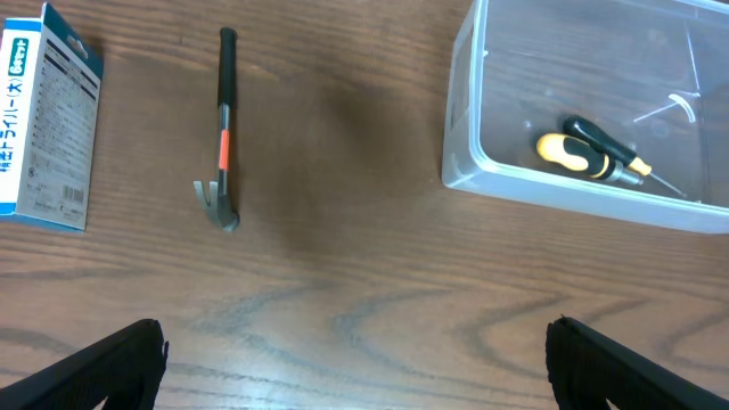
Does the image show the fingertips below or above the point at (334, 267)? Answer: Below
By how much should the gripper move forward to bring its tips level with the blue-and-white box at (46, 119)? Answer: 0.176 meters
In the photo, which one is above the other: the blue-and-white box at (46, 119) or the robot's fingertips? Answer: The blue-and-white box at (46, 119)
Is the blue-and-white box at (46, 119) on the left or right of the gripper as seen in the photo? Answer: Left
